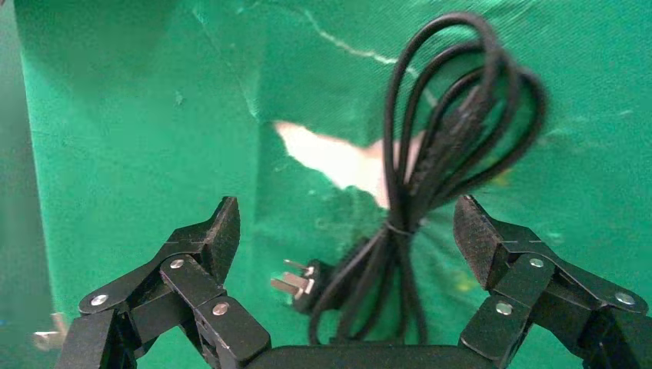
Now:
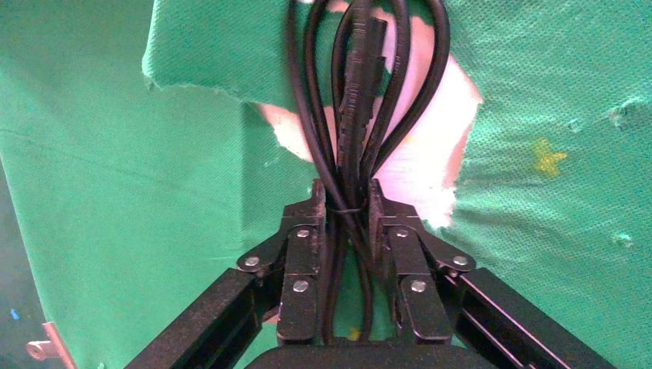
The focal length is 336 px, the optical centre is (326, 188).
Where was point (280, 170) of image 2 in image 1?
[288, 174]
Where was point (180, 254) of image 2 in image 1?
hidden
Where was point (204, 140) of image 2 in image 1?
[224, 148]
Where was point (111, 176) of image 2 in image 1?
[136, 176]
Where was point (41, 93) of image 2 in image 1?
[81, 102]
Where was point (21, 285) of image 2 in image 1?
[36, 276]
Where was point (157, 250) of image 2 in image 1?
hidden
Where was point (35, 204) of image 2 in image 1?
[61, 200]
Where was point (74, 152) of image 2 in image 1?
[104, 154]
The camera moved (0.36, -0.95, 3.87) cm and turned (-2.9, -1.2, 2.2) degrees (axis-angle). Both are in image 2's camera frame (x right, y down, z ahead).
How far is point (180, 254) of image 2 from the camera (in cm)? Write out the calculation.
Match in image 1: hidden, so can't triangulate
Estimated depth ~ 24.5 cm
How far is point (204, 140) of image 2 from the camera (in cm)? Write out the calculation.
Match in image 1: (224, 148)
Lens distortion: small
Without the rotation = (224, 148) rotated by (2.9, 1.2, -2.2) degrees = (229, 135)
Parallax in x = 229 - 204 = 25 px
Pixels from centre = 229 - 326 = -97 px
Depth = (focal length * move right - pixels from centre * move ahead) / parallax = (336 * 0.36 - (-97) * 3.87) / 25 = (120.96 - (-375.39)) / 25 = 496.35 / 25 = 19.9 cm
